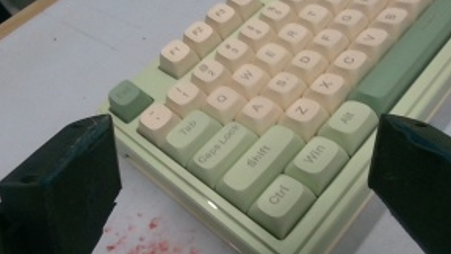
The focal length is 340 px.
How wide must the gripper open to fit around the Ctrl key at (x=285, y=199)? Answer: Roughly 2.2 cm
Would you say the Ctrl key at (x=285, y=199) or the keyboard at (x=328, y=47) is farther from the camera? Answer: The keyboard
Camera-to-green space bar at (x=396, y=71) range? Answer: Roughly 15.5 cm
